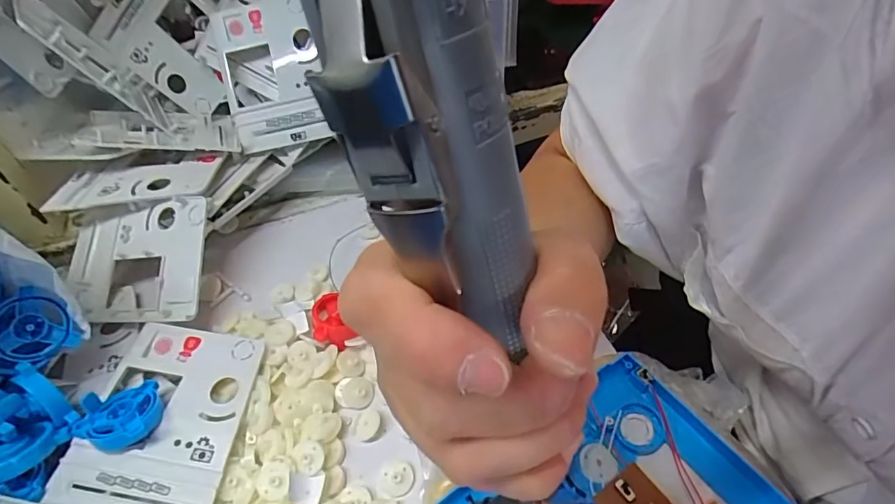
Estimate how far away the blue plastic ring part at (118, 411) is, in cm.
34.8
